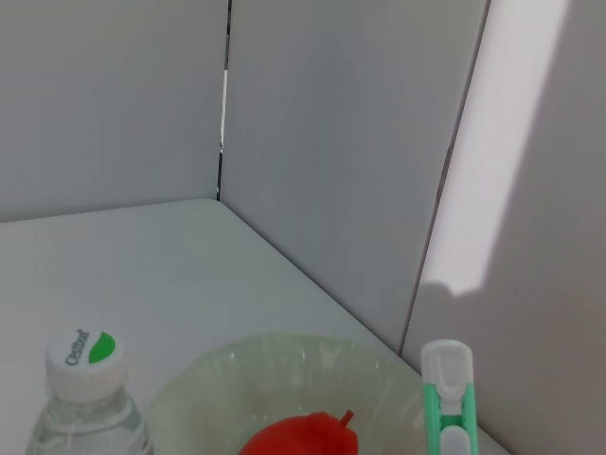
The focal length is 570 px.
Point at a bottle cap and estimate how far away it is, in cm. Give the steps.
Location: (85, 360)
Edge pixels: (83, 329), (88, 402)
Size in the image = sqrt((88 - 83)^2 + (402 - 329)^2) = 73 px
Physical size ≈ 3.3 cm
Depth = focal length * physical size / size in the image = 570 * 3.3 / 73 = 25.8 cm
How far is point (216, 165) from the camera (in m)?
0.822
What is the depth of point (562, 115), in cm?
38.7
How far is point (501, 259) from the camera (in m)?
0.447
